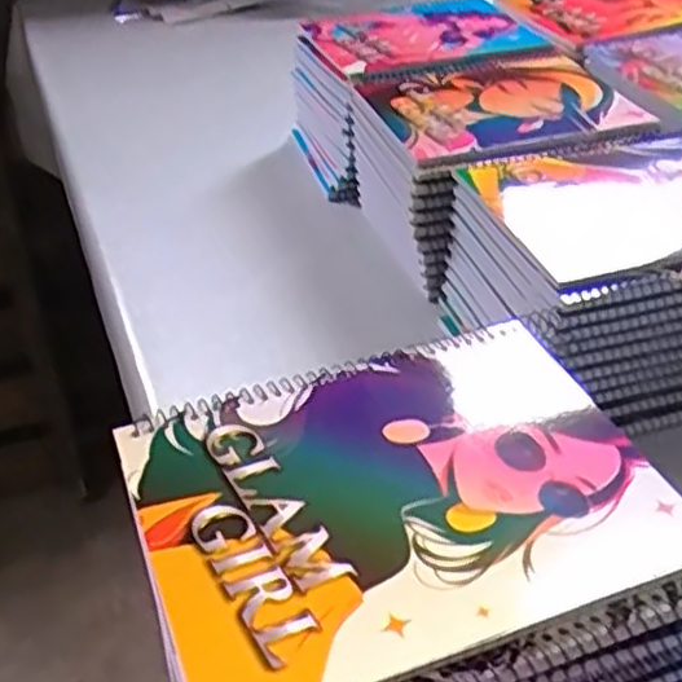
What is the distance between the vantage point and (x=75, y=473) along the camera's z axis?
1.555 m

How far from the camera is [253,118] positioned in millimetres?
1197

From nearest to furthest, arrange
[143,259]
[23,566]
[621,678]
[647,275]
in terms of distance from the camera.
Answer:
1. [621,678]
2. [647,275]
3. [143,259]
4. [23,566]

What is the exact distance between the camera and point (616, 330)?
1.678 feet

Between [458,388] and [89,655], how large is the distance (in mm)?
1045

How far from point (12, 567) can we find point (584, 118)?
114.3 centimetres

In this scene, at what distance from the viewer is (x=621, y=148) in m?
0.622

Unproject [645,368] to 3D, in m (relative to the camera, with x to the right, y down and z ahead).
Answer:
(0.184, 0.016, 0.538)

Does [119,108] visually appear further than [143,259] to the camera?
Yes

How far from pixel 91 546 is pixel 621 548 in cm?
120.5

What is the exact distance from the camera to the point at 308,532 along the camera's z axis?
0.333 m

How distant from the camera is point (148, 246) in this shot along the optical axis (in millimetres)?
710

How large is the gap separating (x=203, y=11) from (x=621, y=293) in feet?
2.761

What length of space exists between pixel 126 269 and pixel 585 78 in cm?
40.1

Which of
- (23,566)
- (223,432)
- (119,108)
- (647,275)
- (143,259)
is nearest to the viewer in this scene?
(223,432)

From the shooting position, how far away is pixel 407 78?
71.0 centimetres

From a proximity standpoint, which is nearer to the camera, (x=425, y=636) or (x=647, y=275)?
(x=425, y=636)

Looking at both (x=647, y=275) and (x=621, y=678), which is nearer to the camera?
(x=621, y=678)

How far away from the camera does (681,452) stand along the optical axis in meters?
0.542

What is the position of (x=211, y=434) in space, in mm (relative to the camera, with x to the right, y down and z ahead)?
(-54, 39, 369)

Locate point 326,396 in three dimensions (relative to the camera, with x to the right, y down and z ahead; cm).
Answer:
(-0.6, 2.4, 38.7)

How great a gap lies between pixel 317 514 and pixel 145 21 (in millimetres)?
960

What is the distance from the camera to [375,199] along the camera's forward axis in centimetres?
74.3
